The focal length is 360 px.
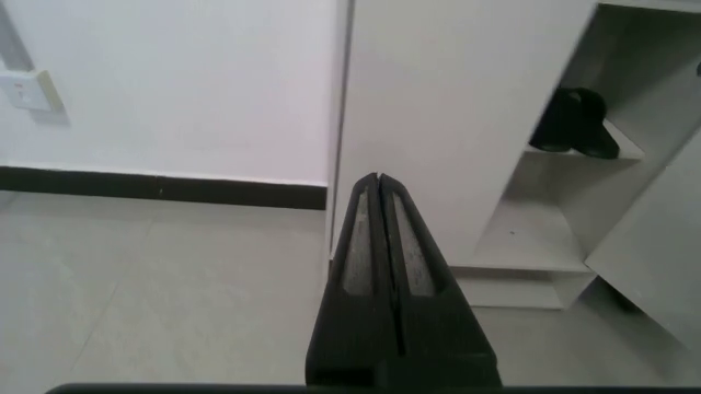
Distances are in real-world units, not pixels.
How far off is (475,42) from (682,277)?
1.710ft

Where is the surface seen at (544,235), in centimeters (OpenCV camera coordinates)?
(42.1, 7.5, 74.6)

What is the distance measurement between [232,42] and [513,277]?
798 mm

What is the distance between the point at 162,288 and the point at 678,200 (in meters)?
0.940

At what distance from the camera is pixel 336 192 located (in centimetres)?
54.6

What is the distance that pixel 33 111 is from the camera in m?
0.750

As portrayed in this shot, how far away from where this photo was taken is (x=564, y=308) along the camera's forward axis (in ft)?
2.635

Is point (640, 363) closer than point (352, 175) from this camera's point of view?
No

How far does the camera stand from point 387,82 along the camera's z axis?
1.441 feet

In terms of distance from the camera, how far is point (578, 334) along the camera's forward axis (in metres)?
0.771

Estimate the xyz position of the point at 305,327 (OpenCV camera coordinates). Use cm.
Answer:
(-8.5, 25.4, 70.6)

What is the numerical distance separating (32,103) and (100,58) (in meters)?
0.177

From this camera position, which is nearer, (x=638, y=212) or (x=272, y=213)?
(x=638, y=212)

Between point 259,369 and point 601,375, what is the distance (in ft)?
2.232

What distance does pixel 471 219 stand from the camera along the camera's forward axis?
1.970 ft

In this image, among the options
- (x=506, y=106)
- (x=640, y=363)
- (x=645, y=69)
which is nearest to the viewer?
(x=506, y=106)

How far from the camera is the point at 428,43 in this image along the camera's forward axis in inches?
16.19

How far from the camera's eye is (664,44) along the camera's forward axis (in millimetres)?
560

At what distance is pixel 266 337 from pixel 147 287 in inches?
10.89

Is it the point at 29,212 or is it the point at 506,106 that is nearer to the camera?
the point at 506,106

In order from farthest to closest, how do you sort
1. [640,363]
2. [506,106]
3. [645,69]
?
[640,363], [645,69], [506,106]

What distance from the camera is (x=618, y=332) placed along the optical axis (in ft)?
2.568

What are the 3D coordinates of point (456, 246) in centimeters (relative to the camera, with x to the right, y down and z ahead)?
(19.9, 8.4, 64.6)
